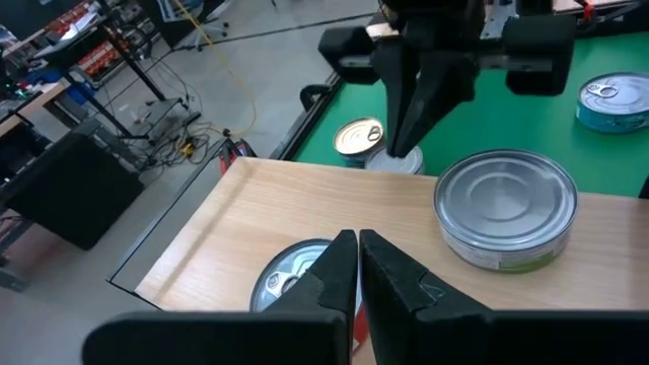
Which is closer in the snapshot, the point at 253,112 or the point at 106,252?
the point at 106,252

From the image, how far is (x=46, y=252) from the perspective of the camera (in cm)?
246.1

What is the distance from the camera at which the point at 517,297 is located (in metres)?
0.212

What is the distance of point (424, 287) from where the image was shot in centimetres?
6.6

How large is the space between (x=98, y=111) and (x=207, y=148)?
114.8 cm

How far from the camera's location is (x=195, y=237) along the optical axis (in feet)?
1.174

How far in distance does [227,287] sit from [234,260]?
1.09 inches

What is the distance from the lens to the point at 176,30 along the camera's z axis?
4447mm

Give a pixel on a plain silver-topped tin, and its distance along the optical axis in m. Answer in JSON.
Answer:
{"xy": [505, 208], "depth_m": 0.209}

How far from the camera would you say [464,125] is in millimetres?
515

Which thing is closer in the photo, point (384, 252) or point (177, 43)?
point (384, 252)

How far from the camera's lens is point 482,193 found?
221 millimetres

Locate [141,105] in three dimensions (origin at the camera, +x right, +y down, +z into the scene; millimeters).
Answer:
(-1947, -834, 3412)

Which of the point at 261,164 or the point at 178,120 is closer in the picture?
the point at 261,164

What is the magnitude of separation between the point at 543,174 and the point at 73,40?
310.8cm

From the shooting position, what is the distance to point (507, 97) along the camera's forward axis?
1.703 ft

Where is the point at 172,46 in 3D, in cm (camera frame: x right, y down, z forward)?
(-216.0, -195.0, 455.4)

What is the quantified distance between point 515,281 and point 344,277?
0.643 ft
